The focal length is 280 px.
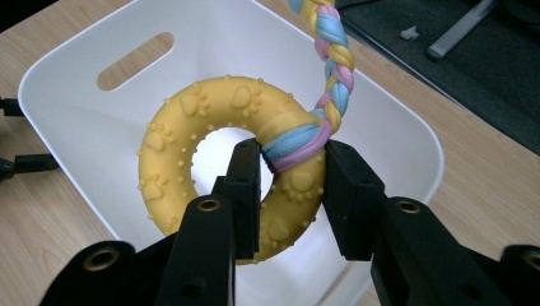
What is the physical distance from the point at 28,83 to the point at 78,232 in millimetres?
173

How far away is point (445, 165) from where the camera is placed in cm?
33.3

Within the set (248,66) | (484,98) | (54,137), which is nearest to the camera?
(54,137)

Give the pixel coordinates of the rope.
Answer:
[331, 58]

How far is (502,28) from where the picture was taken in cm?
128.5

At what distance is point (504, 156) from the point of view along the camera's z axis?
33.9 cm

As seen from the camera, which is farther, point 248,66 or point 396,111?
point 248,66

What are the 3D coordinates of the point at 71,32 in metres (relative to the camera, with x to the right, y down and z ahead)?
(-0.295, -0.180, 0.410)

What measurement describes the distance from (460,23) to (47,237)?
1.61 m

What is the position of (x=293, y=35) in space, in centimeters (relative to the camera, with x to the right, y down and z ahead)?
(2.1, -10.4, 24.3)

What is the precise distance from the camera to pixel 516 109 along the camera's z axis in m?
1.12

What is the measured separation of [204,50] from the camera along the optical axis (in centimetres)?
30.8

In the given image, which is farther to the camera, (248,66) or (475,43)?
(475,43)

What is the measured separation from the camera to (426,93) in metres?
0.37

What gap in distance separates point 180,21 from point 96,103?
0.11 m

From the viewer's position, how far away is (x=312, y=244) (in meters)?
0.29

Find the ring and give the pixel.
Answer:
(185, 128)

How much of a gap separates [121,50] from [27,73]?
0.07 m

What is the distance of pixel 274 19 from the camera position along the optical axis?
24.3cm
